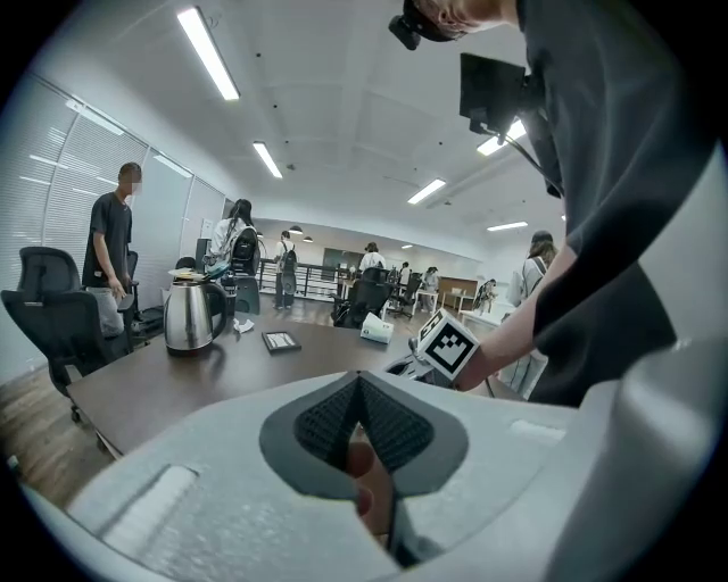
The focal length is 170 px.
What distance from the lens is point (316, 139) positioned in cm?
289.3

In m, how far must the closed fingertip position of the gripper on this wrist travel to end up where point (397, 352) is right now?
0.649

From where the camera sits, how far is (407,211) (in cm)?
474.5

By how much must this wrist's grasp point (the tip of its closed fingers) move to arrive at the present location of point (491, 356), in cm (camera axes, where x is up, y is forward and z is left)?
(-4.6, 9.5, -18.3)

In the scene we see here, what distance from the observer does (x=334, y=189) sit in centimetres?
433.9

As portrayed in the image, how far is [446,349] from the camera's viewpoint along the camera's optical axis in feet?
0.691

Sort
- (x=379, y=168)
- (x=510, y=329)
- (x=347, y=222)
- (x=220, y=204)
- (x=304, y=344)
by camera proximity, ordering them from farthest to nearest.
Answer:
(x=347, y=222) → (x=379, y=168) → (x=220, y=204) → (x=304, y=344) → (x=510, y=329)

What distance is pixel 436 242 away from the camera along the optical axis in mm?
5020

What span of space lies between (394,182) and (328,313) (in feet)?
12.465

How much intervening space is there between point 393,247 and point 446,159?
3025 millimetres

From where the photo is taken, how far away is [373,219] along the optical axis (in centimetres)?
464.5

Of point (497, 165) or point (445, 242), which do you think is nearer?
point (497, 165)

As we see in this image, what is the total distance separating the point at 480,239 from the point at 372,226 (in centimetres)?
390.7

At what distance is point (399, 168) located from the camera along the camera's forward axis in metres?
3.605

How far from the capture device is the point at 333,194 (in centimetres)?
436.8

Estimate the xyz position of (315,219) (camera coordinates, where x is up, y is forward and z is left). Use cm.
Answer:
(186.0, 441.4, 122.3)

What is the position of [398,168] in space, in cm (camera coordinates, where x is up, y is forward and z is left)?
(288.6, 361.2, -91.3)

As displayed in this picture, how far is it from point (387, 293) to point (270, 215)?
4.131 m

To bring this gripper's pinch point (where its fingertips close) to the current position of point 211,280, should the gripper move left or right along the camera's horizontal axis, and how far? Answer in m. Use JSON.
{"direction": "left", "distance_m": 0.508}

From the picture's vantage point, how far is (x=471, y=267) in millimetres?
5673

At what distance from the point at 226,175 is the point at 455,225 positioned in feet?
21.065

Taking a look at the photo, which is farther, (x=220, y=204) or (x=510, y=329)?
(x=220, y=204)

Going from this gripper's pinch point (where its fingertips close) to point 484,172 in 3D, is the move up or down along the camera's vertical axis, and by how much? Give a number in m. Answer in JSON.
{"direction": "up", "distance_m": 2.437}

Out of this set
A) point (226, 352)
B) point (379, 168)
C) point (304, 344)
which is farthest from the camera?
point (379, 168)

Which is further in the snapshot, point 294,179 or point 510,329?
point 294,179

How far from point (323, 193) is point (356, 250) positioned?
6.386 feet

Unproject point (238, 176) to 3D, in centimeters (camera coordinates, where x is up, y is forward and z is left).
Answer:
(271.9, 322.5, 297.3)
